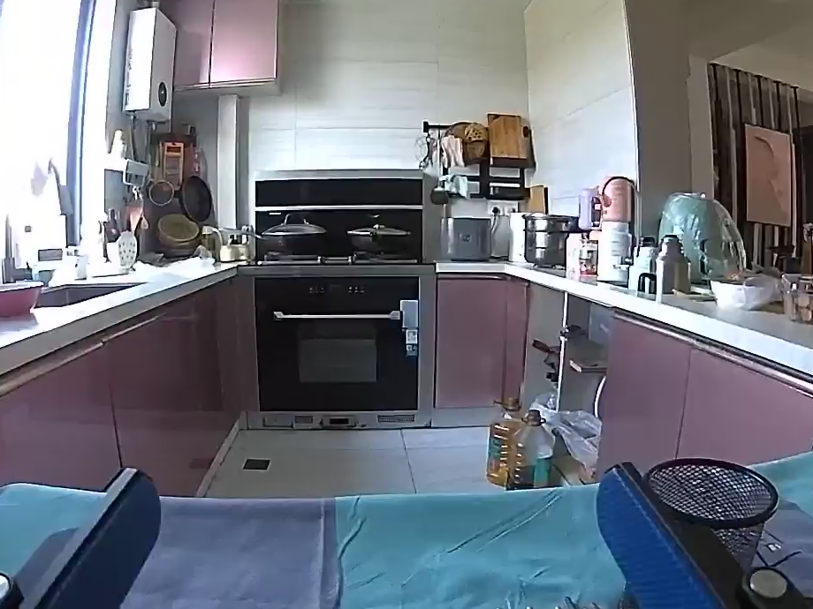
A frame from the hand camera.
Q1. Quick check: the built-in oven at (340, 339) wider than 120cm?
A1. No

